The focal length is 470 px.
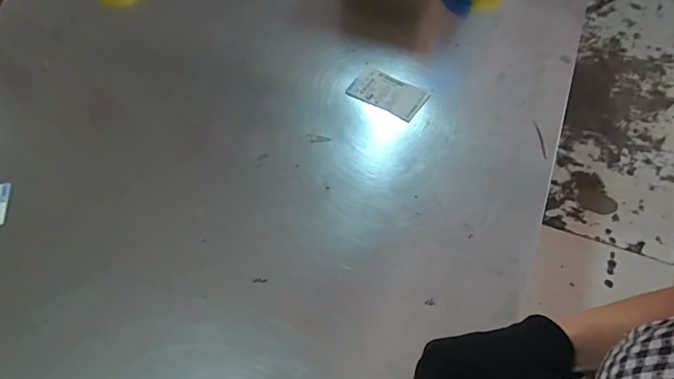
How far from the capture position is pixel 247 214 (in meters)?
0.706

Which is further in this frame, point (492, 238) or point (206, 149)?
point (206, 149)

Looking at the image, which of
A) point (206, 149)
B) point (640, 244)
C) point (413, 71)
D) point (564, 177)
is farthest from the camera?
point (564, 177)

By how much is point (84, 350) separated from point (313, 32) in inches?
28.43

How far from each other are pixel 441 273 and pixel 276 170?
0.304 meters

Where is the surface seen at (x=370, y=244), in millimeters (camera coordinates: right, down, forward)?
(48, 80, 676)

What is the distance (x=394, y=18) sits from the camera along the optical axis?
1233 millimetres

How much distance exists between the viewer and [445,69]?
2.766ft

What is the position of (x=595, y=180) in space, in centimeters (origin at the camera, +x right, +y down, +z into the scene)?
(88.5, -2.7, 160.4)

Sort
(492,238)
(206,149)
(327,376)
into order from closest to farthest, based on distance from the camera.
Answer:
(327,376) < (492,238) < (206,149)

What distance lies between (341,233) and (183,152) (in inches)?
12.18

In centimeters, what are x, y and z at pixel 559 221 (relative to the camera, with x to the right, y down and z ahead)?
(73.8, 10.9, 154.2)

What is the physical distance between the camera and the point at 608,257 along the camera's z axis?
1456 mm

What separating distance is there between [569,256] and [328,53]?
1041 millimetres

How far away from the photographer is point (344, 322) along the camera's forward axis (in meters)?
0.603

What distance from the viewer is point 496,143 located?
75.5cm

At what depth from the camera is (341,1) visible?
52.33 inches

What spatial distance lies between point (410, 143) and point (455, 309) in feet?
0.921

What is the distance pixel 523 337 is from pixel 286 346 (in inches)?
12.89

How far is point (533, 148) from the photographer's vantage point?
2.472ft

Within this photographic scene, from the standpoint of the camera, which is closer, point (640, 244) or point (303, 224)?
point (303, 224)

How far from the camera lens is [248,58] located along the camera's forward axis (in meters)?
0.933

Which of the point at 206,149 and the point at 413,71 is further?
the point at 413,71
